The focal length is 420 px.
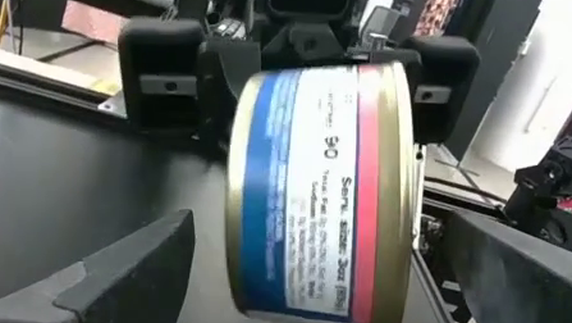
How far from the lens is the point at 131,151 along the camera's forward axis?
53.2 centimetres

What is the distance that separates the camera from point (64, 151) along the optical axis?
1.587 feet

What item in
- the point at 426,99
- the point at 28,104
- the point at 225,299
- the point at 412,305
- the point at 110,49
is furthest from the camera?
the point at 110,49

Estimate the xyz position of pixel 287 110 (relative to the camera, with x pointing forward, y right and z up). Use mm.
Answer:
(108, 0, 13)

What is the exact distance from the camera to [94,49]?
3.406m

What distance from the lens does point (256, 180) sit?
0.104 meters

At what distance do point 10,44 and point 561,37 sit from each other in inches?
161.22

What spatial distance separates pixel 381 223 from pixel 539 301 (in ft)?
0.112

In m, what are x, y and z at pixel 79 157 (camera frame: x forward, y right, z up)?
(0.483, -0.242, 0.005)

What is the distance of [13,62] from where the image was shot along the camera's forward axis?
0.647 m

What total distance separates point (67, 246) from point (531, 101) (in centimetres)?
425.5

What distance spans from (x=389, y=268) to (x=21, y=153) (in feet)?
1.571

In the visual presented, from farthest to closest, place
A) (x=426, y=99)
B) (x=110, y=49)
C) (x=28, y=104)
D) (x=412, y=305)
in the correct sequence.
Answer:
(x=110, y=49) > (x=28, y=104) > (x=412, y=305) > (x=426, y=99)

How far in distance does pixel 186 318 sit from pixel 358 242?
0.887 ft

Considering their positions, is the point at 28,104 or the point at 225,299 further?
the point at 28,104

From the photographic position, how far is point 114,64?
3.254 meters

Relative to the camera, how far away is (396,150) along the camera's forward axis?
99 mm

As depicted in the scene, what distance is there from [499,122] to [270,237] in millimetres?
4357

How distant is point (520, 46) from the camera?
11.303 ft

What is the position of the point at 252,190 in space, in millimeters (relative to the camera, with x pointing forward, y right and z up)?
(104, -8, -7)

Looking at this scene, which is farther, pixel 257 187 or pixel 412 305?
pixel 412 305

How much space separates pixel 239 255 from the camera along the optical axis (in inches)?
4.23

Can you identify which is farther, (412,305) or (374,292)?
(412,305)
